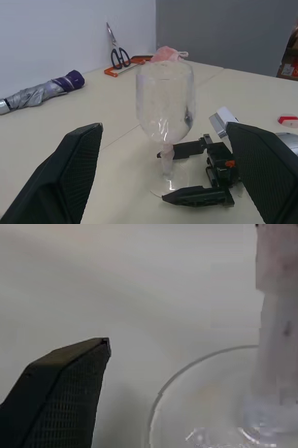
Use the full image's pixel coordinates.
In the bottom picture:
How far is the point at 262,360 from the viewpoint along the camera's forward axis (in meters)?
0.093

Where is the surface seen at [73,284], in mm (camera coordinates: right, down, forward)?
(-30, -21, 169)

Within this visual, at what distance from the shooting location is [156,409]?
0.113 metres

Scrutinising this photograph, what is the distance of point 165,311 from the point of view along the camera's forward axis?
14.8cm

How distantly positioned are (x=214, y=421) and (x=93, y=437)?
0.103 ft

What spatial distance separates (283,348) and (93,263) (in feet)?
0.382

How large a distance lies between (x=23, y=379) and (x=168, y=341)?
6.6 centimetres

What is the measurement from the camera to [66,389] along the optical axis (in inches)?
3.01

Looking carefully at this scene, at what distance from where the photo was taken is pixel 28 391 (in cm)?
7.1

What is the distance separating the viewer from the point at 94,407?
0.092 m

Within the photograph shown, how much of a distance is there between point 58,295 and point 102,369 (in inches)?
2.94

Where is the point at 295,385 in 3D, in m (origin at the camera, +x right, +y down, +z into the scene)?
(0.035, 0.012, 0.094)

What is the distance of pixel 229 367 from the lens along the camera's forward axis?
12.0 cm

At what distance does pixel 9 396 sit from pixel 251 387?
0.197 feet

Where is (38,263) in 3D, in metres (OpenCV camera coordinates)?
(-0.048, -0.032, 0.186)

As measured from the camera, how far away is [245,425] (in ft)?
0.340

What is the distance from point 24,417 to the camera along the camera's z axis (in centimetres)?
6.7
